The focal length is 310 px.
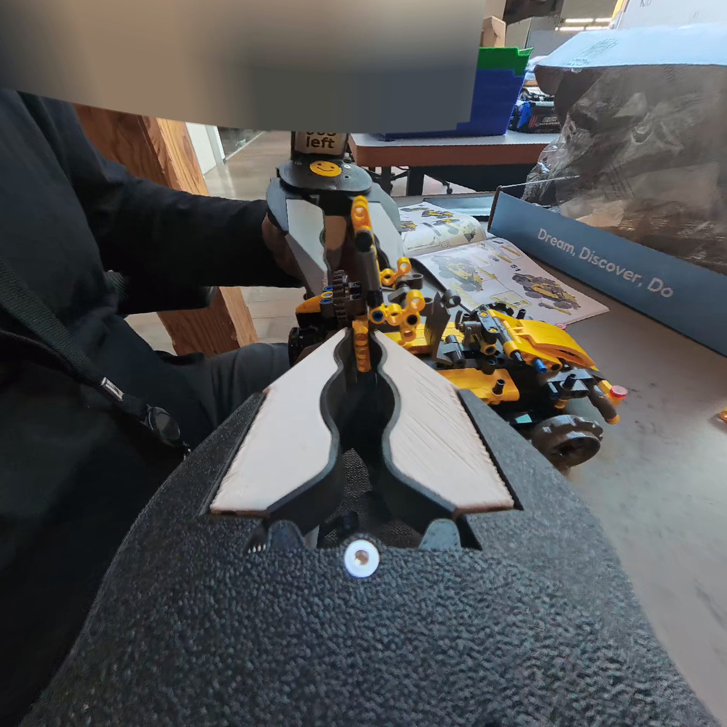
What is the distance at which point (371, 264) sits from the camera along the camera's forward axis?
0.128 metres

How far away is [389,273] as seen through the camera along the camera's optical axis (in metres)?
0.167

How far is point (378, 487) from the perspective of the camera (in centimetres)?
17.7

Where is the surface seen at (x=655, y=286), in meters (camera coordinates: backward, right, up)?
(-0.274, 0.262, 0.070)

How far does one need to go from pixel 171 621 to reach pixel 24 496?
14.8cm

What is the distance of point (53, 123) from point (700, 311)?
1.728 ft

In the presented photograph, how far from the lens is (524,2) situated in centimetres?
480.5

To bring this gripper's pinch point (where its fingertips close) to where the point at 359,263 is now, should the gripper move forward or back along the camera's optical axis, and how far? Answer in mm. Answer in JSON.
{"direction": "back", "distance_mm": 24}

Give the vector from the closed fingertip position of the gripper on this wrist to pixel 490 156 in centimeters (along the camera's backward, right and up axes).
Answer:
(-41.7, 23.8, 37.3)

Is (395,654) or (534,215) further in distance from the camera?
(534,215)

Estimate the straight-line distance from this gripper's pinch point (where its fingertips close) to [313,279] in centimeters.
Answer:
5.8

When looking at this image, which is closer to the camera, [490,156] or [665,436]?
[665,436]

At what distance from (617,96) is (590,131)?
0.101 feet

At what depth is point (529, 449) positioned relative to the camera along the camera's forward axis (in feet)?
0.252

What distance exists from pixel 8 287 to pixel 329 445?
17.5 centimetres

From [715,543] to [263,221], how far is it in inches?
15.13

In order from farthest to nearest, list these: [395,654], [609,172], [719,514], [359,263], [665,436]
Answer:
[609,172]
[665,436]
[719,514]
[359,263]
[395,654]

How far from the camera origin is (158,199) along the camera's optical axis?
0.308 meters

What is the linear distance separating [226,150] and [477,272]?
5.867 m

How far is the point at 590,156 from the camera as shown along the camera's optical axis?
33.7 centimetres

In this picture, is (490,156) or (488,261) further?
(490,156)

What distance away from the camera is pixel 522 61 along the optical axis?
57.1 cm

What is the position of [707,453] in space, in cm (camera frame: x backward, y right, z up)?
(-18.6, 21.0, -5.5)

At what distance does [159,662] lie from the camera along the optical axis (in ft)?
0.134

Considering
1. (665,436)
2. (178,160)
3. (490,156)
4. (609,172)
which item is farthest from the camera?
(178,160)

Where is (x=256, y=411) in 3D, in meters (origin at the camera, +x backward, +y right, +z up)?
(-0.088, -0.031, -0.014)

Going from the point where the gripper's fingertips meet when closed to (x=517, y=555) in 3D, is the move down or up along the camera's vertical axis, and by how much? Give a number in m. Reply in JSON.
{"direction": "down", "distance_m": 0.049}
